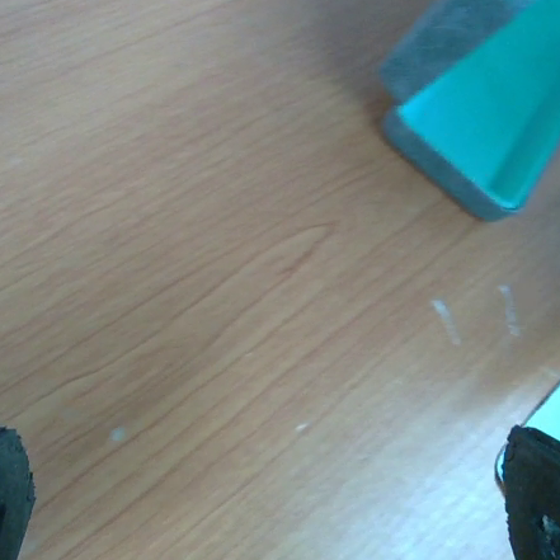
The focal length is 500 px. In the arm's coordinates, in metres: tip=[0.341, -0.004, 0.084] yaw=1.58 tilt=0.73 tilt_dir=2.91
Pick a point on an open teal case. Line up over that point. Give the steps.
Open teal case: at (516, 100)
Spot straight below the gripper: (218, 443)
Offset right in the picture ~ 0.136 m
Offset up in the picture ~ 0.149 m
Picture right, in the arm's axes = (cos(yaw), sin(yaw)) = (cos(1.58), sin(1.58)) = (-0.009, 1.000)
Picture up, in the arm's axes = (-sin(yaw), cos(yaw)) = (-1.000, -0.009)
Move = offset right * picture right + offset up * picture up = 0.136 * (-0.009, 1.000) + 0.149 * (-1.000, -0.009) = (-0.150, 0.135) m
New position = tip + move = (0.341, -0.004) + (-0.150, 0.135) = (0.191, 0.131) m
Distance to move = sqrt((-0.150)**2 + 0.135**2) = 0.202 m
Already lined up (within 0.02 m)? 0.202 >= 0.02, so no
